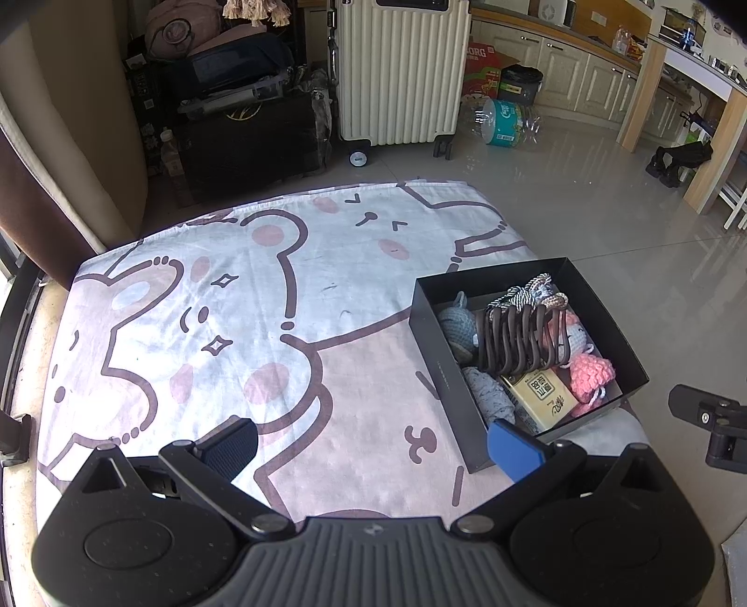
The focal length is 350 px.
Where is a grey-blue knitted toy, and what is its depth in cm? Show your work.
Pixel: (455, 319)
Opposite edges: (451, 306), (472, 358)
Size in pixels = √((472 − 451)² + (358 − 306)²) = 56 px
Actual size ≈ 5.4 cm
Depth = focal length × actual size ÷ size in pixels = 350 × 5.4 ÷ 56 = 33.8 cm
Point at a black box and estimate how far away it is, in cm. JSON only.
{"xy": [481, 285], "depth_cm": 35.8}
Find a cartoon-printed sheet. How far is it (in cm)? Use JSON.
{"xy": [271, 313], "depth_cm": 38.3}
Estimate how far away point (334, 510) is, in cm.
26.9
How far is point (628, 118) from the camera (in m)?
1.192
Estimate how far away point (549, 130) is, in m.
1.220
